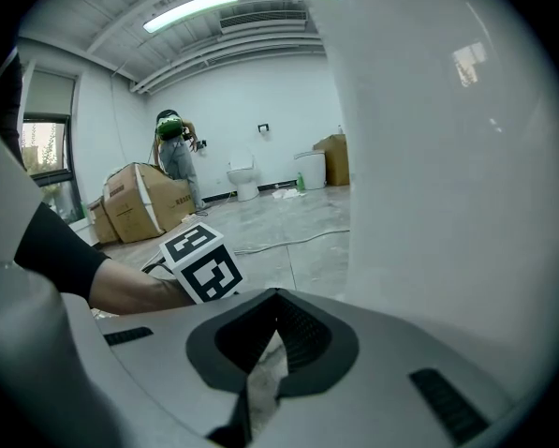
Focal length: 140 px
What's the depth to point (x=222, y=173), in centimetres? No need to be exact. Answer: 230
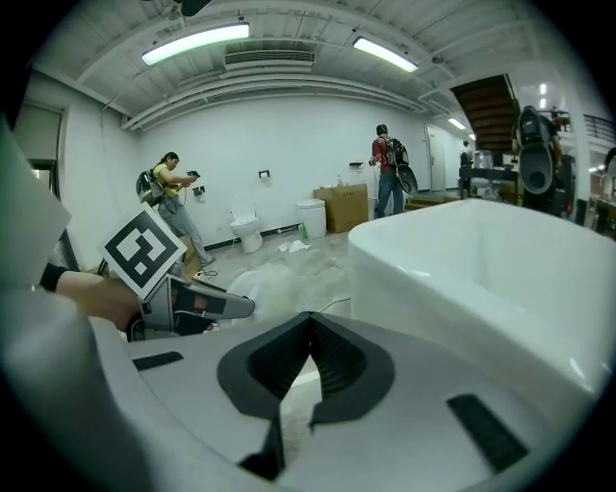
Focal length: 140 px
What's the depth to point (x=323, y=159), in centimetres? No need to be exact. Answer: 239
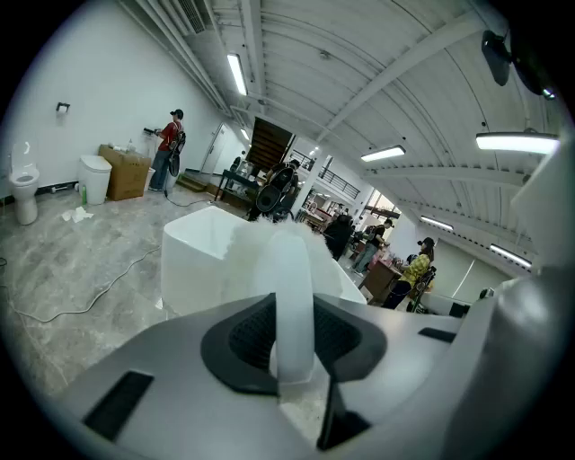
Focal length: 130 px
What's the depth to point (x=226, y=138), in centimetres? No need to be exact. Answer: 449
